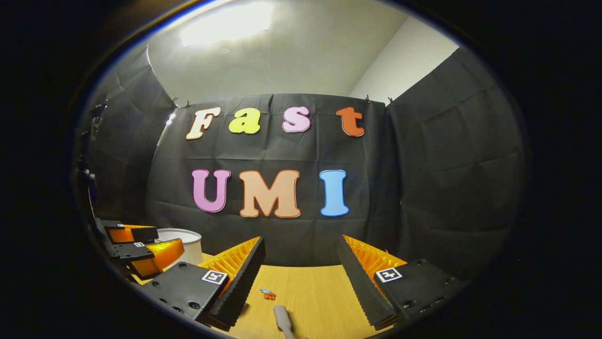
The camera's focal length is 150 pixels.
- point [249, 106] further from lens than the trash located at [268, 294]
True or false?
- True
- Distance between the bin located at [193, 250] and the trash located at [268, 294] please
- 335 mm
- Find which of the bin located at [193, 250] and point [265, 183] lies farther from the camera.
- Point [265, 183]
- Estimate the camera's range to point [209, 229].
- 829 mm
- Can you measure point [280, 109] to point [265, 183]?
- 628 mm
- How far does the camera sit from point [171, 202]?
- 813 mm
